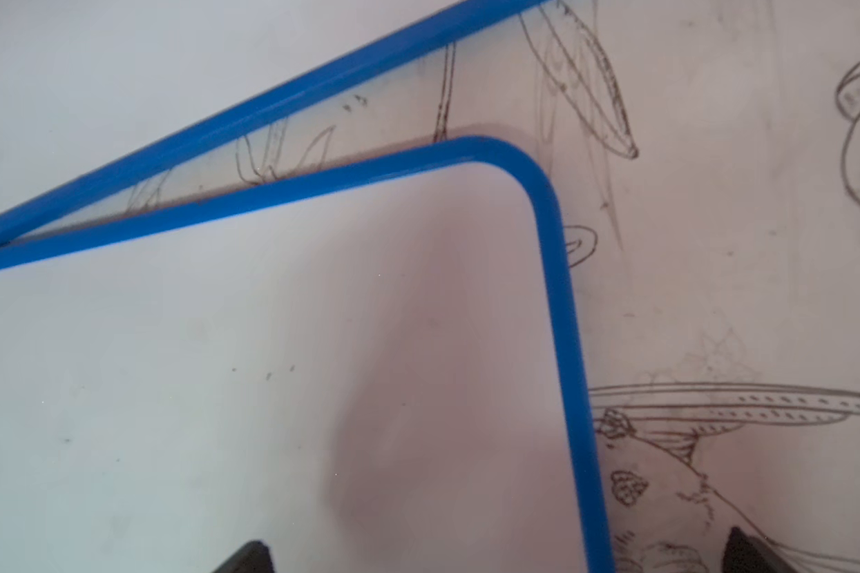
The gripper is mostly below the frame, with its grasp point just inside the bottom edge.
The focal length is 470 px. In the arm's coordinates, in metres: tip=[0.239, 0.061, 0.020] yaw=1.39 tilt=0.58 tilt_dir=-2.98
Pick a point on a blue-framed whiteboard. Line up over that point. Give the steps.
Blue-framed whiteboard: at (85, 25)
Where the gripper would land: (515, 542)
Gap right in the picture ≈ -0.127 m
Gap up in the picture ≈ 0.129 m
Picture right, in the arm's axes = (cos(yaw), sin(yaw)) = (cos(1.39), sin(1.39)) = (0.180, 0.984)
Picture up, in the arm's axes = (-sin(yaw), cos(yaw)) = (-0.984, 0.180)
Move = gap right * picture right + gap up * picture up = -0.127 * (0.180, 0.984) + 0.129 * (-0.984, 0.180) = (-0.150, -0.102) m
Goal = tip + move = (0.239, 0.061) + (-0.150, -0.102) = (0.089, -0.041) m
Distance to move = sqrt((-0.150)^2 + (-0.102)^2) = 0.181 m
Lined up before moving (within 0.02 m)? 0.181 >= 0.02, so no
